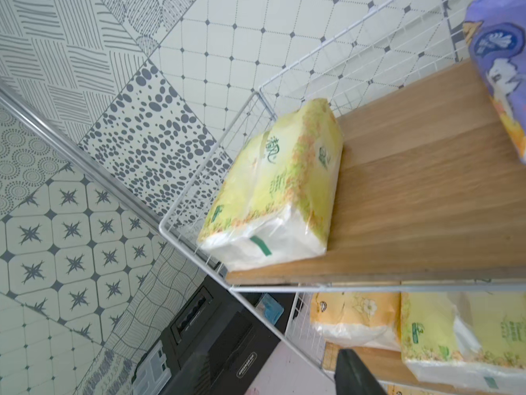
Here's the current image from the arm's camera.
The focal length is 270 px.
Input: After a 10 cm push forward along its pointing axis, is the end effector still shy of the pale yellow-green tissue pack at pixel (266, 224)?
Output: No
Input: Give me the side offset to the pale yellow-green tissue pack at pixel (266, 224), measured from the fingertips. In cm, please. Digits only. Positive means right.
Output: -0.3
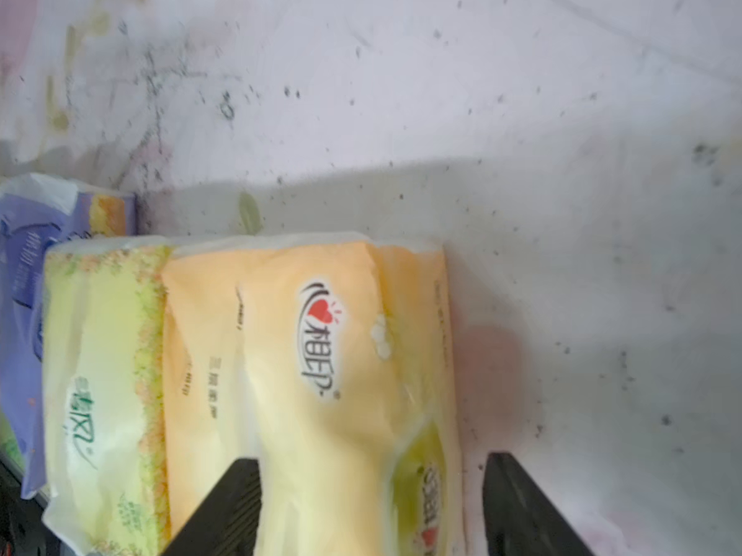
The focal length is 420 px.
Input: After a 7 cm push forward along its pointing axis, is the end effector still shy of the purple pack?
Output: Yes
Input: Give me the side offset to the purple pack, measured from the fingertips. In cm, please. Digits only. Positive means right.
Output: -17.5
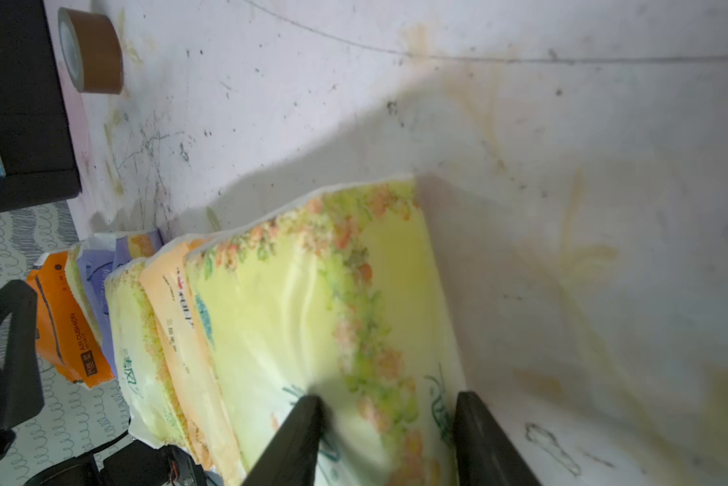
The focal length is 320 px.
Input: After a 40 cm push forward along its pointing axis, is the end effector still shy of the brown tape roll?
Output: No
Input: Give me the side offset to the brown tape roll, measured from the fingertips. In cm, please. Digits only. Positive means right.
Output: -22.2
